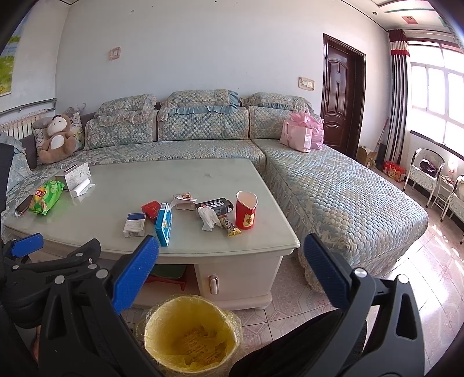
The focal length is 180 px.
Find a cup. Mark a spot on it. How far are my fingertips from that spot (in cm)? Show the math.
Where the fingertips would meet: pixel (233, 235), depth ≈ 12.9 cm
Cup: pixel (246, 210), depth ≈ 44.0 cm
Forward = object depth − fingertip depth = 44.0 − 12.9 = 31.1 cm
Right of the fingertips ≈ 3.3 cm
Down from the fingertips ≈ 2.4 cm
Distance = √(forward² + right² + down²) = √(31.1² + 3.3² + 2.4²) = 31.4 cm
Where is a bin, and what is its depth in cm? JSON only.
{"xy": [188, 333], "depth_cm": 51.9}
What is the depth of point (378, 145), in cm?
255.9
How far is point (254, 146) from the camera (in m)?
1.516
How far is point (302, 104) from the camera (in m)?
1.840
